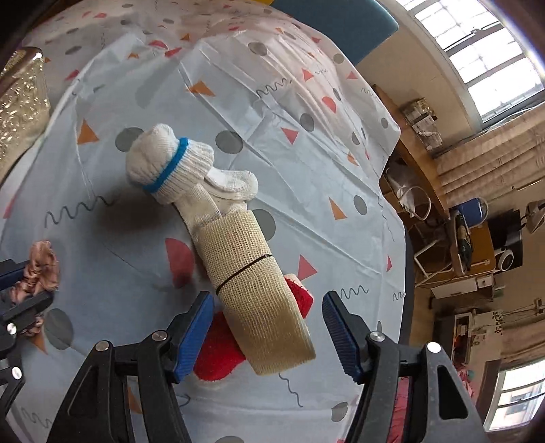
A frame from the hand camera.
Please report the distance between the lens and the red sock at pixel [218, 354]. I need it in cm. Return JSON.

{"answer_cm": 12.1}

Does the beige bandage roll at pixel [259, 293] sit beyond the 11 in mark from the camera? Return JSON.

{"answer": false}

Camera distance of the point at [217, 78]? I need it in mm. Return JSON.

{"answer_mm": 195}

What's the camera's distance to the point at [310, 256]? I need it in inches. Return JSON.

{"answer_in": 8.4}

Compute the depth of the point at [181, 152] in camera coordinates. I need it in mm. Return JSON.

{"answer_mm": 118}

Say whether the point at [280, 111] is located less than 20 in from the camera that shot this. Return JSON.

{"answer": true}

